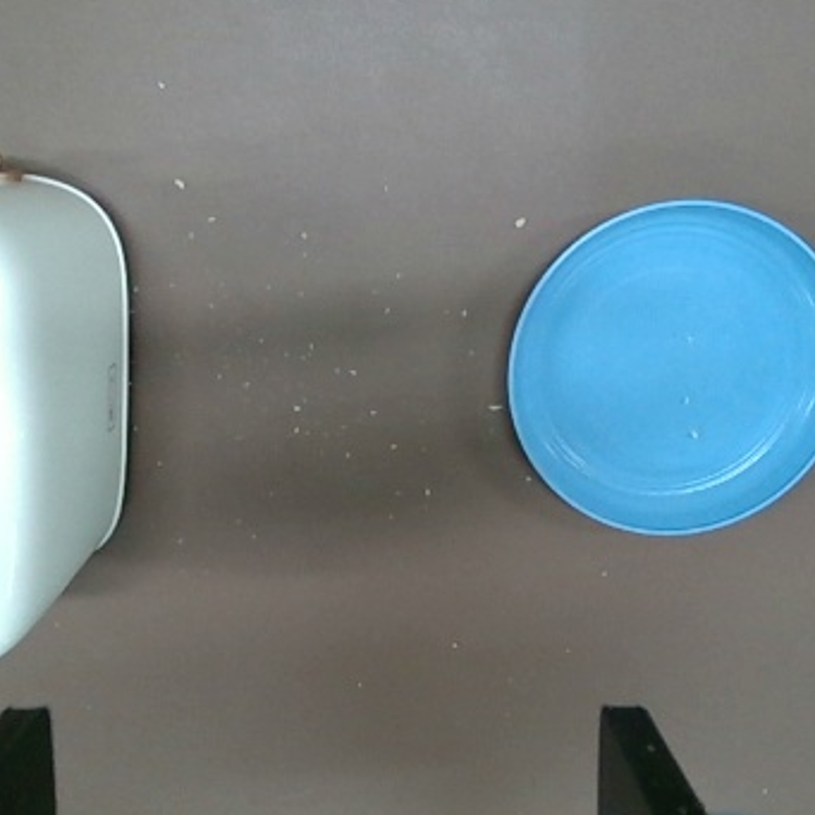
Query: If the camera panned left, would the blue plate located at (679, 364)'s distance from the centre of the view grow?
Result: yes
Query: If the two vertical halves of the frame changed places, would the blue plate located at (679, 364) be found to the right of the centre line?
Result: no
